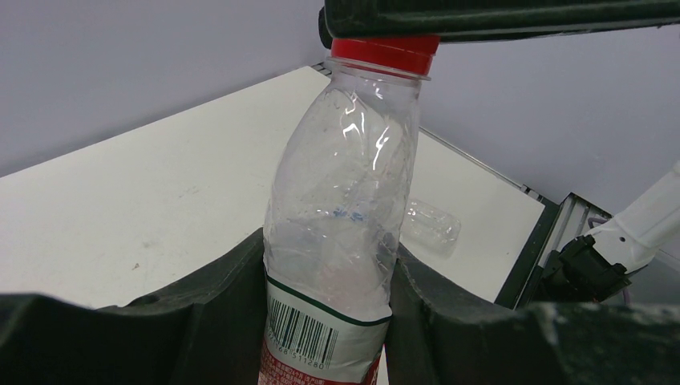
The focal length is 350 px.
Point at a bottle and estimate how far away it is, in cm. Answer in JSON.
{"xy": [336, 208], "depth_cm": 9.9}
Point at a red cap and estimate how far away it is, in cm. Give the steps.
Location: (404, 54)
Opposite edges: (332, 55), (433, 55)
Size in pixels = 433 − 332 = 101 px
Physical size ≈ 2.8 cm
Distance = focal length × physical size / size in pixels = 350 × 2.8 / 101 = 9.7 cm
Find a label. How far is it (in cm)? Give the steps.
Location: (321, 348)
Opposite edges: (265, 331), (383, 341)
Size in pixels = √((383 − 265)² + (341 − 331)²) = 118 px
Physical size ≈ 3.8 cm
Distance = focal length × physical size / size in pixels = 350 × 3.8 / 118 = 11.3 cm
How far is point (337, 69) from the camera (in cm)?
9.6
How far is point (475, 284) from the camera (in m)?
0.567
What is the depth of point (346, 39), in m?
0.091
